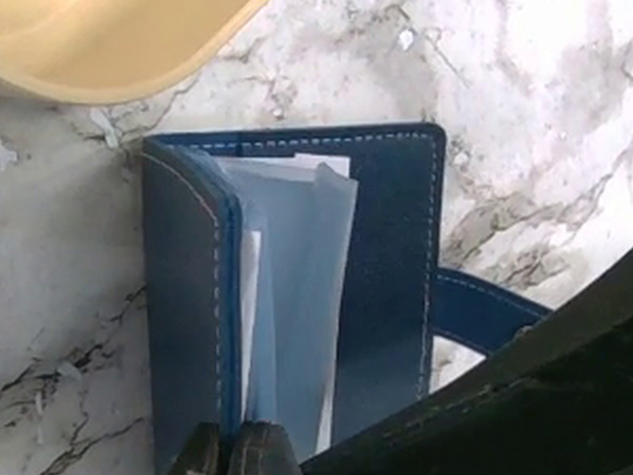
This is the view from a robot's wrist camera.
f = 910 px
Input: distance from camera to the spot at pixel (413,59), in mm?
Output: 268 millimetres
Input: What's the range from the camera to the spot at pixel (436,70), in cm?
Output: 27.6 centimetres
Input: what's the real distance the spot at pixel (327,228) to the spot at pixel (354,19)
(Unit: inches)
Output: 3.1 inches
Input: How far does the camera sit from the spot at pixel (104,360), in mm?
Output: 206 millimetres
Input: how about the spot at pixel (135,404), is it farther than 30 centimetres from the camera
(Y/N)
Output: N
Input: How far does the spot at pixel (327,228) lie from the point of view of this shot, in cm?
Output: 19.4 centimetres
